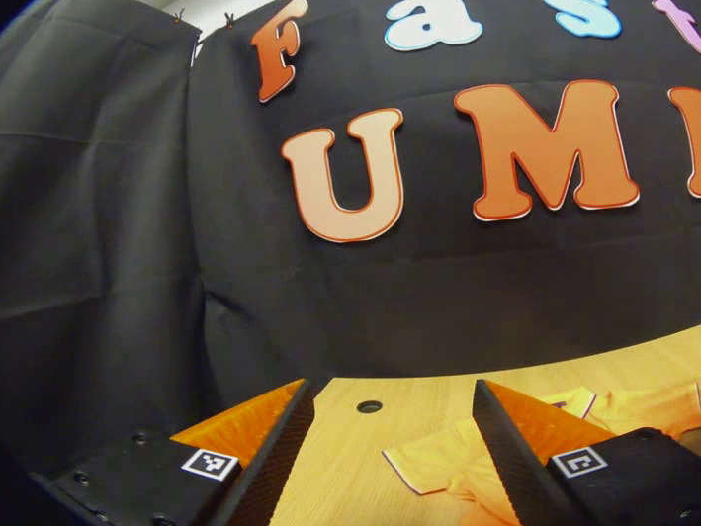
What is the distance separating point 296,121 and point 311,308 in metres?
0.535

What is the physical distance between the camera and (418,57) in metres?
0.576

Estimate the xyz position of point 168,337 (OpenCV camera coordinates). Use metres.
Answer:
(-0.478, 0.221, 0.707)

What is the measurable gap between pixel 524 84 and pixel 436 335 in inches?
26.94

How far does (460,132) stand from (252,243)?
578 mm

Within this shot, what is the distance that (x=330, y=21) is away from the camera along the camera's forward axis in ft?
2.049

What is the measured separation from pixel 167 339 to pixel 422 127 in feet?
2.778

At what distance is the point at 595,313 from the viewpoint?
0.561 m

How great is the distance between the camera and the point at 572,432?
0.080 metres

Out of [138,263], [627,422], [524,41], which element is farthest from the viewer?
[138,263]

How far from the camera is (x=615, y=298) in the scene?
21.15 inches

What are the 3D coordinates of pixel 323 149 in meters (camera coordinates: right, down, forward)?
(-0.067, -0.295, 0.688)

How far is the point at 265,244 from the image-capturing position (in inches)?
30.57

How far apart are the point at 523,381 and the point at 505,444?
626mm

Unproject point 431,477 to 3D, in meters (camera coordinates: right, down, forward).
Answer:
(0.107, 0.367, 0.360)

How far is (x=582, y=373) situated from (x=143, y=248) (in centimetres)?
111.5

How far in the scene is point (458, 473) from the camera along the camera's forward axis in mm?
353

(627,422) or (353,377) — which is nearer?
(627,422)

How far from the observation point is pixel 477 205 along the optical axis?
1.977 ft

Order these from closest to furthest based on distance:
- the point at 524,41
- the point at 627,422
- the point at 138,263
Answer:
1. the point at 627,422
2. the point at 524,41
3. the point at 138,263

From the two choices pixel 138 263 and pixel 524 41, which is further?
pixel 138 263

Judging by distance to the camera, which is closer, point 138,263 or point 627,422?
point 627,422

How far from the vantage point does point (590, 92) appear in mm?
448
